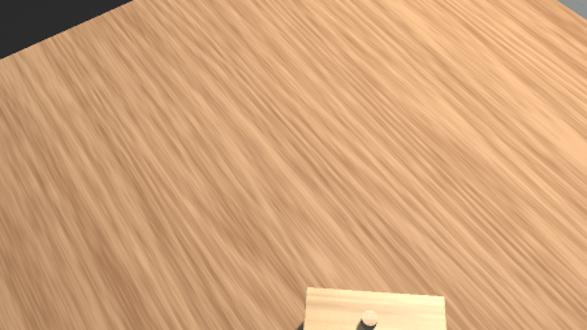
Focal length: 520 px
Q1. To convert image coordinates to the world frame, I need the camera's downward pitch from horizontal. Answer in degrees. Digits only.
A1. 55

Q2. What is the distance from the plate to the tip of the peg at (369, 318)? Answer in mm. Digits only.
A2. 7

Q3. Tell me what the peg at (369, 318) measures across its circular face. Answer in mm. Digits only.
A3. 7

